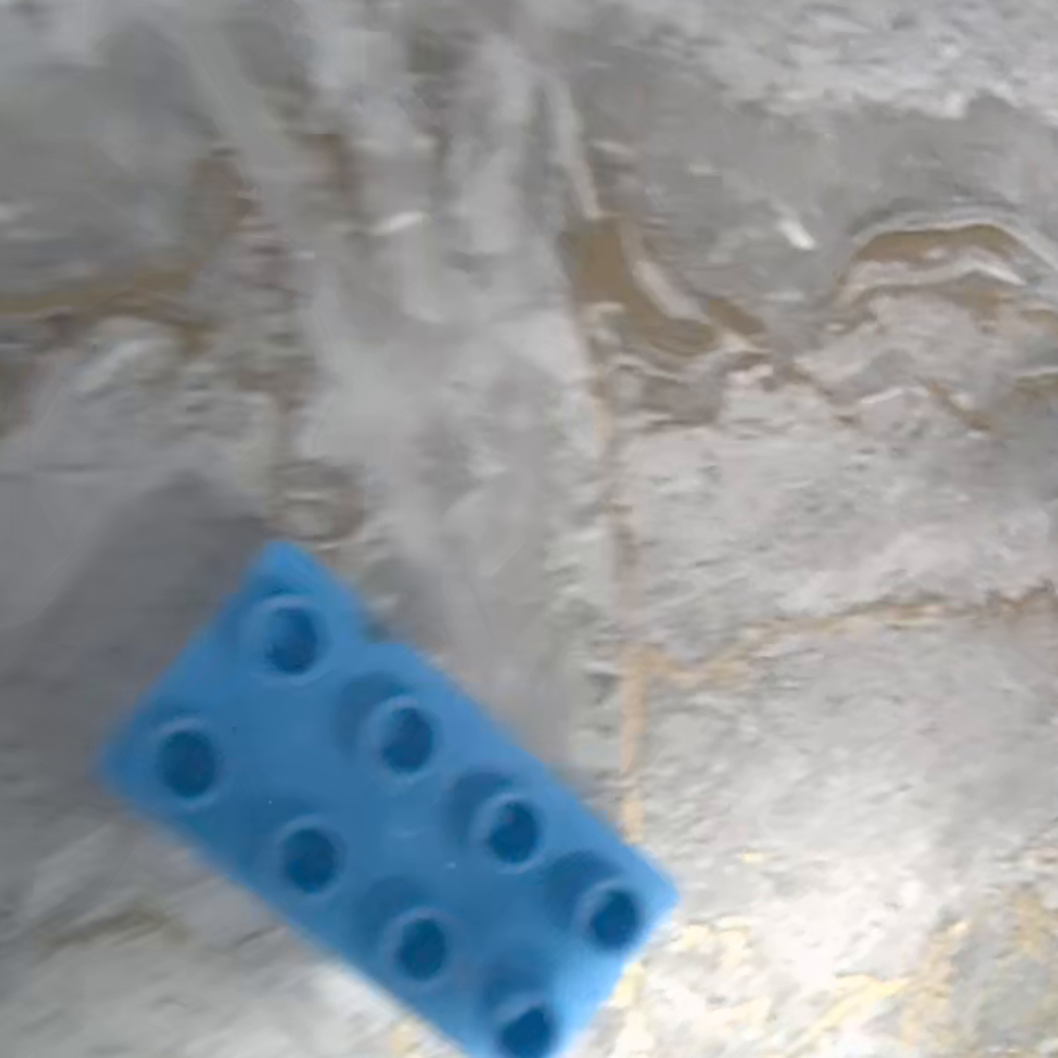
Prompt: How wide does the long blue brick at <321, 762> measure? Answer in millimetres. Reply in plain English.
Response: It measures about 30 millimetres.

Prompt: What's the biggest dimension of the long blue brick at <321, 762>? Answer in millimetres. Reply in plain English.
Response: around 60 millimetres

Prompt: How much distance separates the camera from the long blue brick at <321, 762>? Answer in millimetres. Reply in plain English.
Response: Estimated at 116 millimetres.

